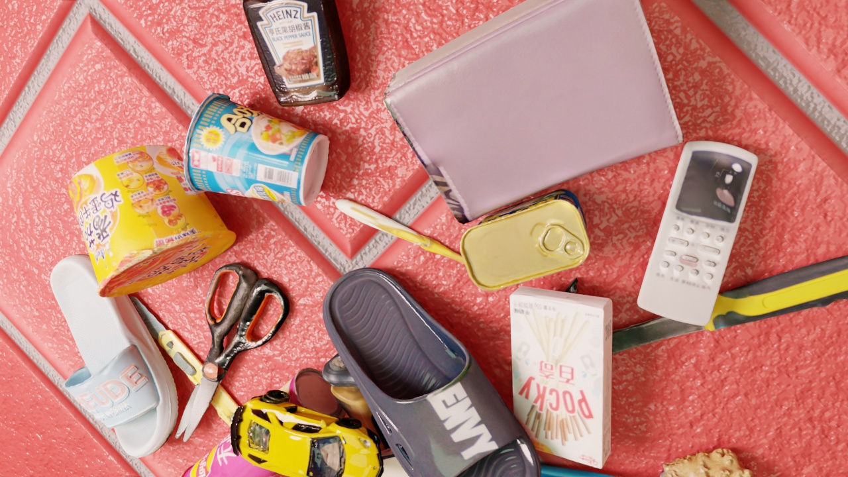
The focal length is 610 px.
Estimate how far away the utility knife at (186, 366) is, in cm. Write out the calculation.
Edge pixels: (132, 296), (233, 416)
True span across the line of sight ≈ 18.1 cm
Span in the image = √((233 − 132)² + (416 − 296)²) = 157 px
Depth = focal length × true span ÷ span in the image = 610 × 18.1 ÷ 157 = 70.3 cm
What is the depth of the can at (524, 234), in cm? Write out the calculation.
Edge pixels: (463, 262), (585, 221)
True span across the line of sight ≈ 11.1 cm
Span in the image = √((585 − 463)² + (262 − 221)²) = 129 px
Depth = focal length × true span ÷ span in the image = 610 × 11.1 ÷ 129 = 52.5 cm
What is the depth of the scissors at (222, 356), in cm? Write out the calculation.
Edge pixels: (244, 265), (186, 440)
True span across the line of sight ≈ 20.4 cm
Span in the image = √((244 − 186)² + (440 − 265)²) = 184 px
Depth = focal length × true span ÷ span in the image = 610 × 20.4 ÷ 184 = 67.6 cm
